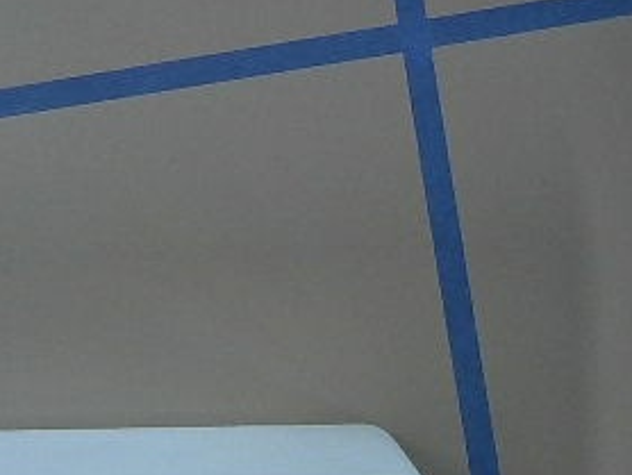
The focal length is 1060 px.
The camera is separated from the spot at pixel x=217, y=232 by 36.4 centimetres.
Of the spot at pixel x=264, y=280 and the spot at pixel x=160, y=460, the lower depth value goes to the spot at pixel x=160, y=460.
In camera coordinates, the spot at pixel x=533, y=1 has a depth of 35.8 centimetres.
The spot at pixel x=248, y=223 and the spot at pixel x=601, y=167 are 12.1 centimetres apart.
The spot at pixel x=348, y=94 is at a depth of 36.1 centimetres.
The camera is separated from the spot at pixel x=248, y=223 by 36.4 centimetres.
The spot at pixel x=601, y=167 is at a depth of 36.1 centimetres.
